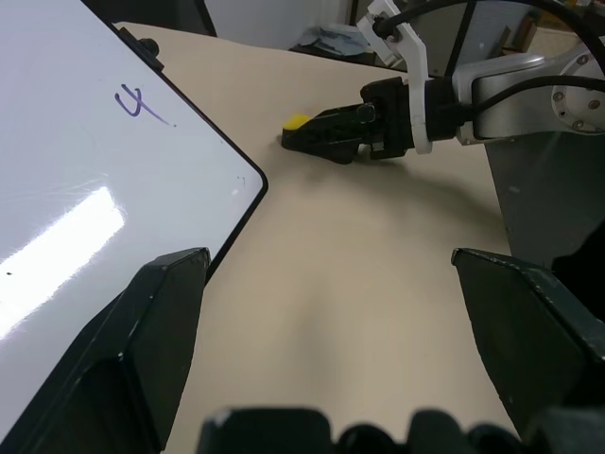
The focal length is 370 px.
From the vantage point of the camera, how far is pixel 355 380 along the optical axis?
0.581ft

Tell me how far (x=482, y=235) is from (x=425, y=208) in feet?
0.149

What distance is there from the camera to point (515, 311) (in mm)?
74

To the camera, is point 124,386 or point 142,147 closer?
point 124,386

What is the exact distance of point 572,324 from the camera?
0.201 ft

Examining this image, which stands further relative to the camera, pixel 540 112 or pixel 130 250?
pixel 540 112

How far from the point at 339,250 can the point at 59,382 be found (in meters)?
0.197

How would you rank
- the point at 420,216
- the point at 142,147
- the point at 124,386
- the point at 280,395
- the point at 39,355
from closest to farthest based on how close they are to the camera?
the point at 124,386 → the point at 39,355 → the point at 280,395 → the point at 142,147 → the point at 420,216

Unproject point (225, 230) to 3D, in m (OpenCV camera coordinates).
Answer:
(-0.044, 0.000, 0.220)

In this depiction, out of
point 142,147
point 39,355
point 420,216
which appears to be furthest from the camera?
point 420,216

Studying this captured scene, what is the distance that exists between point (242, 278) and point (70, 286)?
0.292ft

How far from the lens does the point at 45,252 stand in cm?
14.7

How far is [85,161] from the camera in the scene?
17.7 cm

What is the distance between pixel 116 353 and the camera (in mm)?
58

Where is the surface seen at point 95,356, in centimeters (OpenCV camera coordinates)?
(-3.2, 2.0, 5.8)

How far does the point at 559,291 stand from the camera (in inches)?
2.69

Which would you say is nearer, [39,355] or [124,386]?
[124,386]

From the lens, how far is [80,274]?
0.500 ft

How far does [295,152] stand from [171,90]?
0.121 m

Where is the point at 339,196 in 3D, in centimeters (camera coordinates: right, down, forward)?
(3.1, -2.6, 28.9)

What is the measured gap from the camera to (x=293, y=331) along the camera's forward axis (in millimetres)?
194

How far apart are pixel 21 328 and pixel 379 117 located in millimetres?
251

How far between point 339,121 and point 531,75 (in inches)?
5.21
